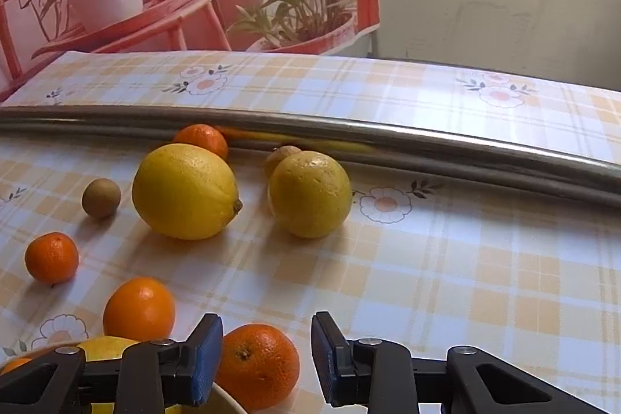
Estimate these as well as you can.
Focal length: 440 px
**Question:** Looking at a transparency of this image from its reverse side, is the long steel tube to the right or left?
**Answer:** left

**Question:** If every pixel's y is replaced by the image height minus y, which side of the long steel tube does the orange located at column 259, row 363 land on, right or left?
**Answer:** left

**Question:** Considering only the long steel tube and the orange located at column 259, row 363, is the long steel tube in the background or the foreground?
**Answer:** the background

